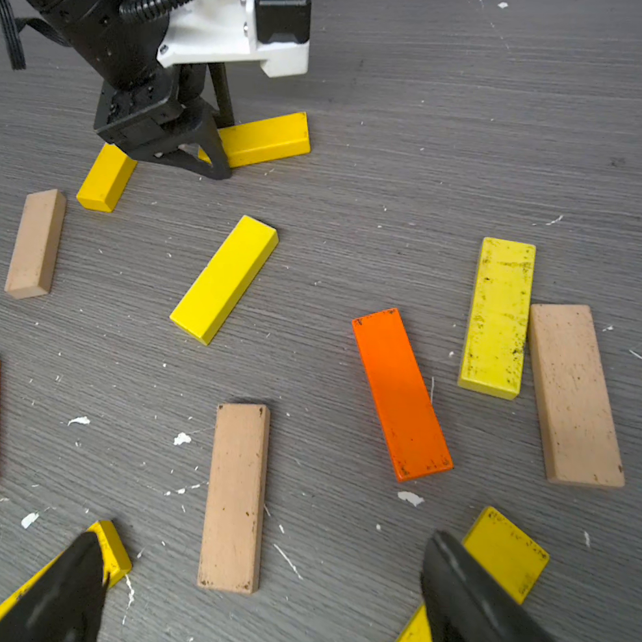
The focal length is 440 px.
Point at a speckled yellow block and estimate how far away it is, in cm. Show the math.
Pixel: (490, 370)
Edges: (487, 393), (512, 242)
Size in pixels = sqrt((512 - 487)^2 + (393 - 242)^2) = 153 px
Physical size ≈ 8.9 cm
Distance from the camera = focal length * physical size / size in pixels = 440 * 8.9 / 153 = 25.6 cm
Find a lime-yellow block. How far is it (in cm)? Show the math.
Pixel: (235, 264)
Edges: (187, 332), (262, 222)
Size in pixels = sqrt((262 - 187)^2 + (332 - 222)^2) = 133 px
Physical size ≈ 8.8 cm
Distance from the camera = focal length * physical size / size in pixels = 440 * 8.8 / 133 = 29.1 cm
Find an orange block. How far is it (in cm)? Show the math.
Pixel: (399, 392)
Edges: (375, 402), (425, 387)
Size in pixels = sqrt((425 - 375)^2 + (402 - 387)^2) = 52 px
Physical size ≈ 2.8 cm
Distance from the camera = focal length * physical size / size in pixels = 440 * 2.8 / 52 = 23.7 cm
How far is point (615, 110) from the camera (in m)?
0.30
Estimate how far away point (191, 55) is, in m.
0.26
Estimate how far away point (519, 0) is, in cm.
36.9
